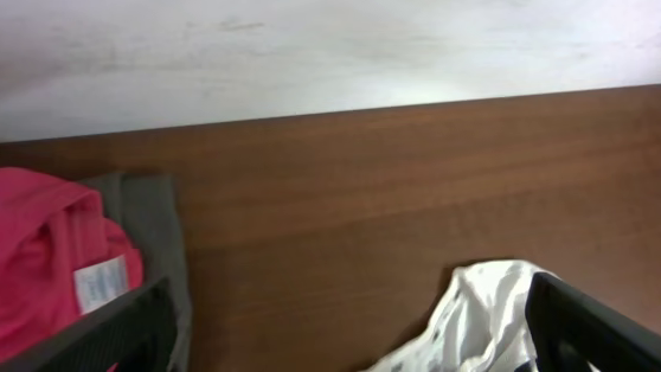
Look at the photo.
fingertips → the red garment seen at 46,235	331 millimeters
